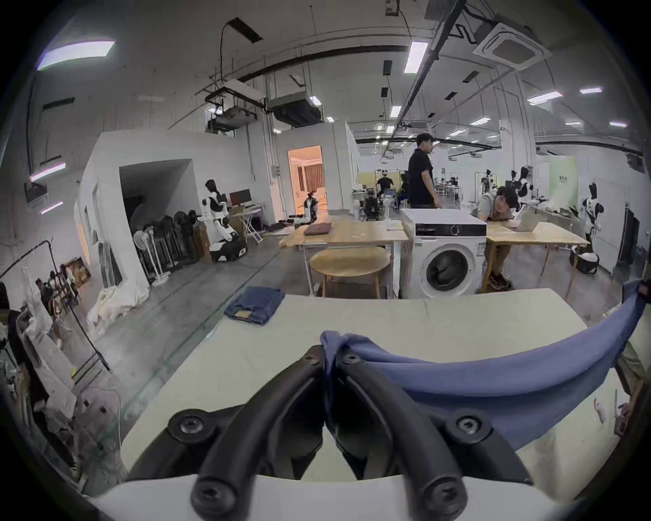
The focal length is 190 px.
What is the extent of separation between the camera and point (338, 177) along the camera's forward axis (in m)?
5.669

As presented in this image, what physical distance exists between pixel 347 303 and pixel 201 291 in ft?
7.801

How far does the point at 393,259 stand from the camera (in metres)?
1.587

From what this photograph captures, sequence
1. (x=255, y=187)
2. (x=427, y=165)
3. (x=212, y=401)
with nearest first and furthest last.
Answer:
(x=212, y=401) → (x=427, y=165) → (x=255, y=187)

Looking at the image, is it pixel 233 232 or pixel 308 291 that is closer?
pixel 308 291

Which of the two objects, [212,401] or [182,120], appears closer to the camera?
[212,401]

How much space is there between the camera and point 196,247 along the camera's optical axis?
3880 millimetres

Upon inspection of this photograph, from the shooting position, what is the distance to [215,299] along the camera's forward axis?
214.5cm

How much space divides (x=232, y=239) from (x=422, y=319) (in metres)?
3.402

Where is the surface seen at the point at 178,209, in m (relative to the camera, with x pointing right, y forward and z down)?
(-3.798, 3.952, -1.342)

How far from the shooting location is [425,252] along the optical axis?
1.220 metres

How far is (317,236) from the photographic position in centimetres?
152.0

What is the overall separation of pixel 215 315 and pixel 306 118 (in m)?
5.375

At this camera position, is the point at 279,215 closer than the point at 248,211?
No

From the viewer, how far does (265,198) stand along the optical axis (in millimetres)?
5549

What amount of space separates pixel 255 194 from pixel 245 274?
3.732 meters

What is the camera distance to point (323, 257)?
1.893 m

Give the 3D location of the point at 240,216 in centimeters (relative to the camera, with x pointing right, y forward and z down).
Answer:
(-201.0, 419.1, -104.5)

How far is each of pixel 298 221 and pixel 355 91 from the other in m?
6.837

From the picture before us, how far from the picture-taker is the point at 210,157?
12.912 feet

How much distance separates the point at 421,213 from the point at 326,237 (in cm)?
79.9

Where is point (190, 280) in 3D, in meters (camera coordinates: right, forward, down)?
(-2.282, 2.740, 0.332)

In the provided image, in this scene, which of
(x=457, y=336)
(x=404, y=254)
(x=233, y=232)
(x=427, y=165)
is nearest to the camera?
(x=457, y=336)
